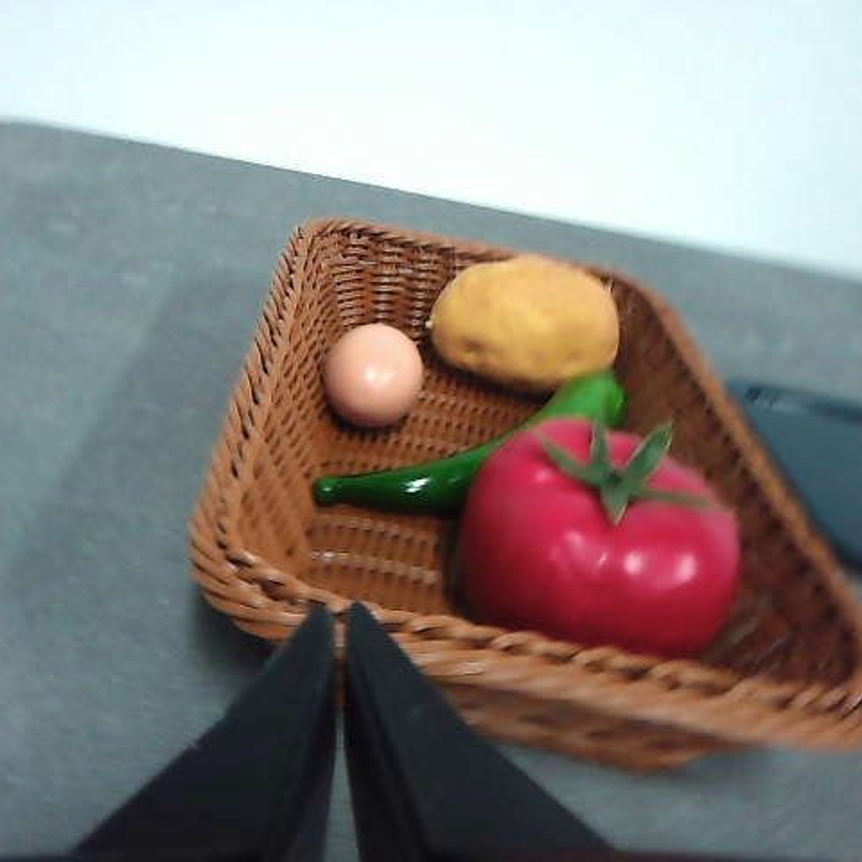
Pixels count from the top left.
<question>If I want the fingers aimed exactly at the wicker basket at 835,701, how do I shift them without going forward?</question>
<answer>12.5 centimetres to the right, 6.6 centimetres down</answer>
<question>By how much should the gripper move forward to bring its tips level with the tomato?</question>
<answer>9.4 centimetres</answer>
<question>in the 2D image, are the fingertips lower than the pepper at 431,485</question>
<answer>yes</answer>
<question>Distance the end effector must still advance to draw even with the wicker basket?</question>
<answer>6.6 centimetres</answer>
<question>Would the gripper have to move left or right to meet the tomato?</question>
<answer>right</answer>
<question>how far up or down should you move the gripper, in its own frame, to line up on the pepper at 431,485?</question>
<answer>5.7 centimetres down</answer>
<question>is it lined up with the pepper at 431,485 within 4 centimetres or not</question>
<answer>no</answer>
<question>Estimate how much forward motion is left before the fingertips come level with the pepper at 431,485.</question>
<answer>17.8 centimetres</answer>
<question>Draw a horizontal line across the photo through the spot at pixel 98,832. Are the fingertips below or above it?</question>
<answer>above</answer>
